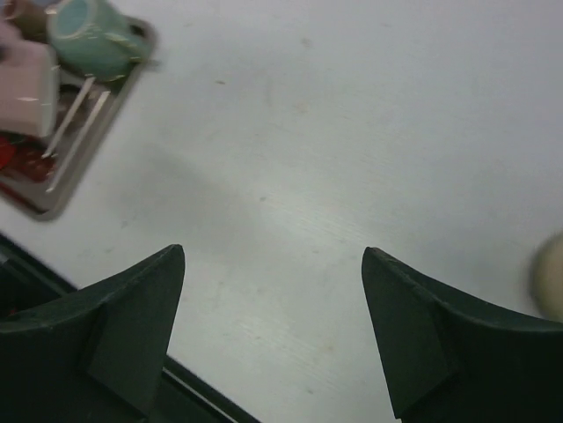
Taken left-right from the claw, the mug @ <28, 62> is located 0.208m left.
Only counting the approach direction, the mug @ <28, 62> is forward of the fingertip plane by 0.198m.
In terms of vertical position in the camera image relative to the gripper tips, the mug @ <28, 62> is further up.
